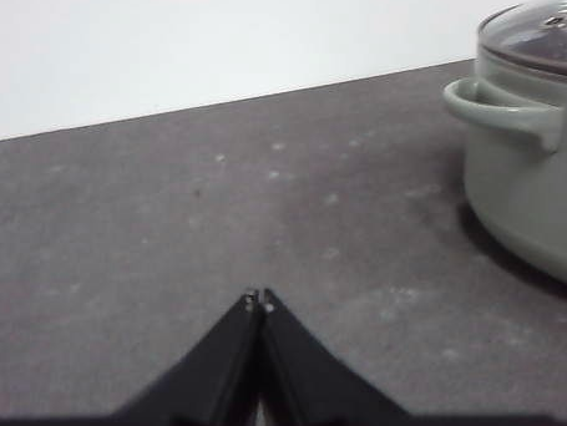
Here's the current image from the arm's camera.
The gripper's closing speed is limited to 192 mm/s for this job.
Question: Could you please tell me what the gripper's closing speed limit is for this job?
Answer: 192 mm/s

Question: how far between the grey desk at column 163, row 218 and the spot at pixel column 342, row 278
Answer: 7.2 inches

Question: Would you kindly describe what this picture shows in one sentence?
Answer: A pale pot with a side handle and a see-through lid stands at the right on a dark grey, speckled surface, with a white background behind and the dark tips of a gripper at the bottom.

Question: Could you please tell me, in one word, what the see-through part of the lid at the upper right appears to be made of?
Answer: Glass

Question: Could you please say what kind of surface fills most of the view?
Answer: A dark grey, speckled tabletop

